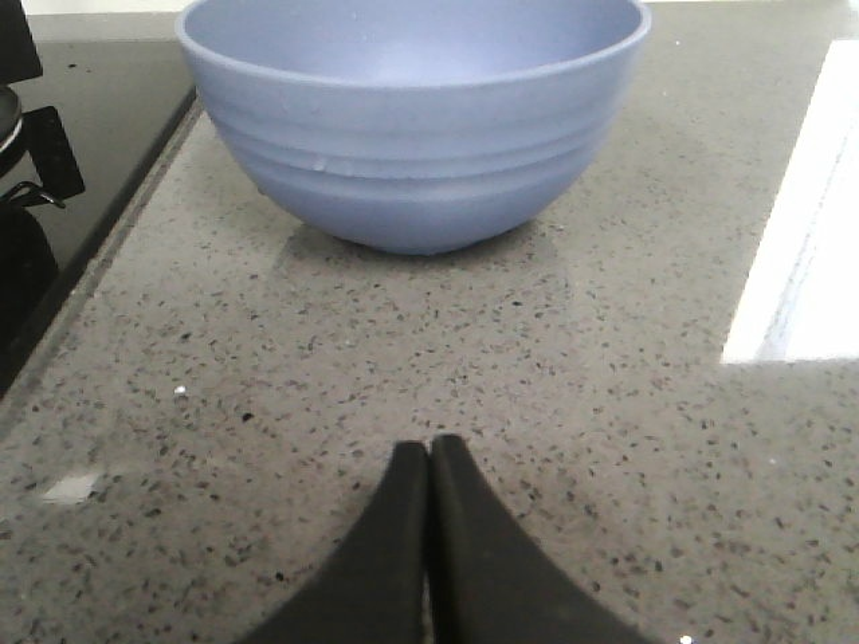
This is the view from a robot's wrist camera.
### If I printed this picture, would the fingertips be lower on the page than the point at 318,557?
No.

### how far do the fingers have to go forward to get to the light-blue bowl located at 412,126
That'd be 7.7 cm.

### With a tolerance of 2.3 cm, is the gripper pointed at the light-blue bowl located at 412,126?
No.

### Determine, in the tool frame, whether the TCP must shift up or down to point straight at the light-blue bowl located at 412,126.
It's up.

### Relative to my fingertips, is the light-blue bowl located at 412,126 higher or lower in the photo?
In the photo, the light-blue bowl located at 412,126 appears higher than the fingertips.

